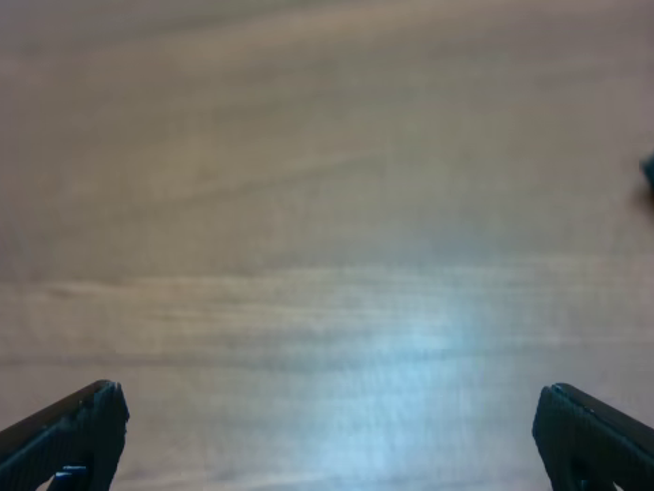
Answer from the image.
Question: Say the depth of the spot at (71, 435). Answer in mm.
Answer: 76 mm

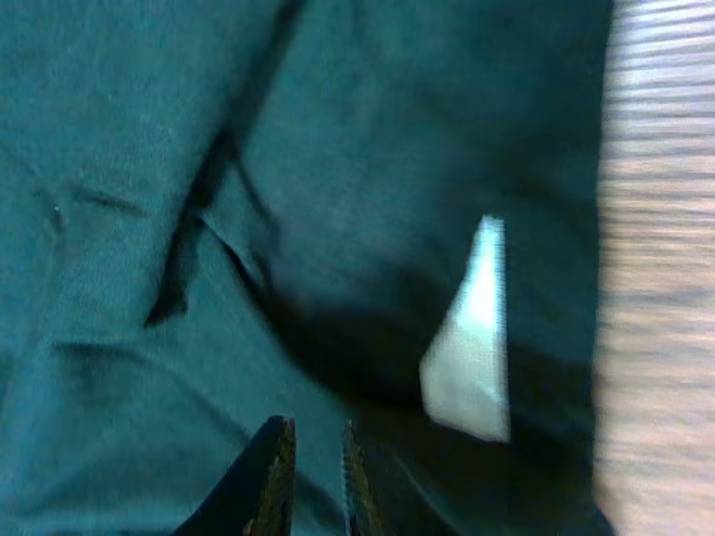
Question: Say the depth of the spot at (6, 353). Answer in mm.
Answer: 204 mm

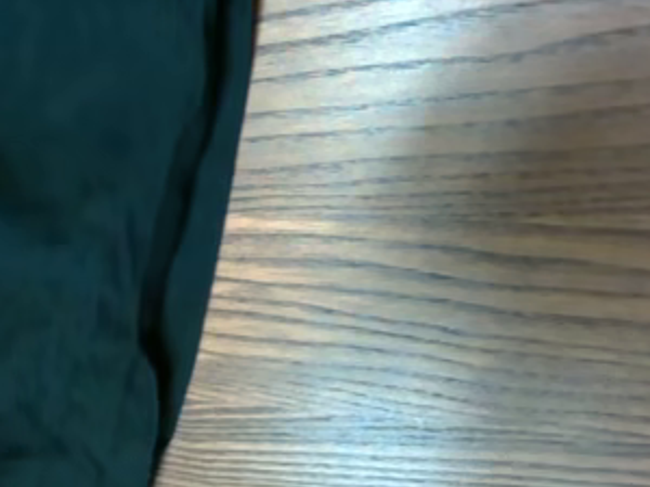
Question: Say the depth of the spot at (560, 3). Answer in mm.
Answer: 191 mm

